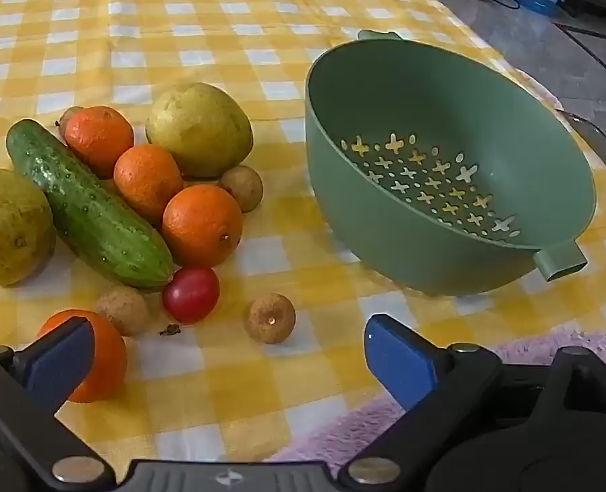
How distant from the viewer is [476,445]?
68 mm

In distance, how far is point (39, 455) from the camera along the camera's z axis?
6.1 centimetres

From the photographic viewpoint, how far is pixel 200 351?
247mm

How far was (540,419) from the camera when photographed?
74 millimetres

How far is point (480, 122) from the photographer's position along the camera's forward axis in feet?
1.20

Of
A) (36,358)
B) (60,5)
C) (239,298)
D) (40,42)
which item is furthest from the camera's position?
(60,5)

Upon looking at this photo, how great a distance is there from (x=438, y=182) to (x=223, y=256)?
190mm

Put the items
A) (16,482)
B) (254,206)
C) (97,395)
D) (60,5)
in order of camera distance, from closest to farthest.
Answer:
(16,482)
(97,395)
(254,206)
(60,5)

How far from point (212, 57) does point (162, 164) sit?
198 millimetres

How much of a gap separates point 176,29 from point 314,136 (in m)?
0.27

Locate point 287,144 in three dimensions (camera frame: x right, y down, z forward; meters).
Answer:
(-0.010, -0.074, 0.363)

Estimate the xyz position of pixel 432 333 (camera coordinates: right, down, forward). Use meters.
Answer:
(0.076, 0.051, 0.285)

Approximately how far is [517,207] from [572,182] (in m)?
0.05

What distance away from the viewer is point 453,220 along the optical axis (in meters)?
0.35

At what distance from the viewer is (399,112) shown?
368 mm

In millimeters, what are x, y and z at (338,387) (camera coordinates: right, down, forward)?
(19, 72, 251)

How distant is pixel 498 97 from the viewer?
1.156 feet

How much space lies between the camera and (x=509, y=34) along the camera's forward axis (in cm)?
178.5

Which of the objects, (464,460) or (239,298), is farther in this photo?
(239,298)

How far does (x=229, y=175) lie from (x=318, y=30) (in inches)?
10.83

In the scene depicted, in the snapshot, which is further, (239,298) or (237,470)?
(239,298)

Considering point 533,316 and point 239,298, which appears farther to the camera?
point 533,316
